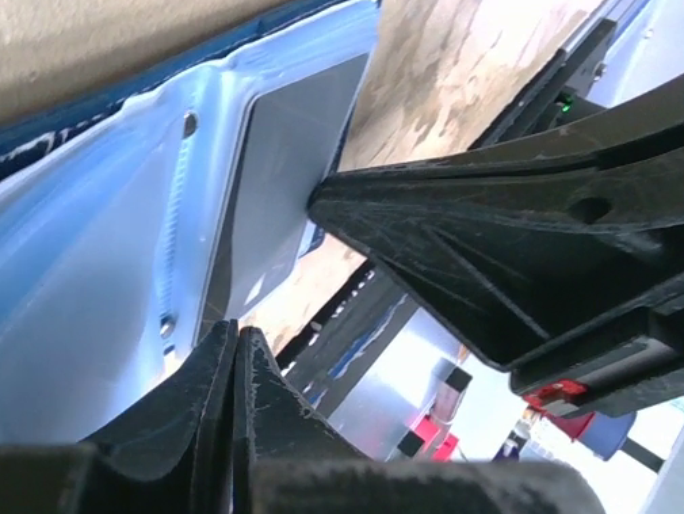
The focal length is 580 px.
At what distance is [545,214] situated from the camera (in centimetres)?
15.3

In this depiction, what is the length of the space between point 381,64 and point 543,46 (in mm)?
205

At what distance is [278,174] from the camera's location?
0.161 metres

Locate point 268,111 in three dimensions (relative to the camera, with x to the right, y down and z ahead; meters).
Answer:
(-0.018, -0.036, 0.142)

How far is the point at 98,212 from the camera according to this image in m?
0.109

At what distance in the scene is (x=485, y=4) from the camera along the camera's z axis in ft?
0.815

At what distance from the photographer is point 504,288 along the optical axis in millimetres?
178

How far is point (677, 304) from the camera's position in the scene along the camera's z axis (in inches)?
6.02

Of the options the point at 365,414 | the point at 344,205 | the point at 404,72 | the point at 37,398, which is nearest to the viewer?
the point at 37,398

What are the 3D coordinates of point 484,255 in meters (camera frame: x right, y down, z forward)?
(0.041, -0.001, 0.178)

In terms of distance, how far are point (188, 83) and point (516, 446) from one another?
10.751 feet

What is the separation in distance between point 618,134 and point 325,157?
0.080 meters

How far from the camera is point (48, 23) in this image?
0.298 ft

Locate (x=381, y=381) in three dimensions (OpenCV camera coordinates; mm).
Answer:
(29, 97, 465)

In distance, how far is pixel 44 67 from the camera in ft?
0.310

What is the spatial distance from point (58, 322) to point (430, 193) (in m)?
0.105

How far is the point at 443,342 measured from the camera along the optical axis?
0.617 metres

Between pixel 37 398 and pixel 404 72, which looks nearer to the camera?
pixel 37 398

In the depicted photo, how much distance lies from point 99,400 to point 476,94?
238 millimetres

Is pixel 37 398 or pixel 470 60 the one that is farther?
pixel 470 60

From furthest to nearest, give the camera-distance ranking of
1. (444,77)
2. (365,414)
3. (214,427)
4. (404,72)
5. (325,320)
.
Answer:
(365,414) → (325,320) → (444,77) → (404,72) → (214,427)

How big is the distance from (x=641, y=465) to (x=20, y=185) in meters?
3.203

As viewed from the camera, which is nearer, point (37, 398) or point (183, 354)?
point (37, 398)
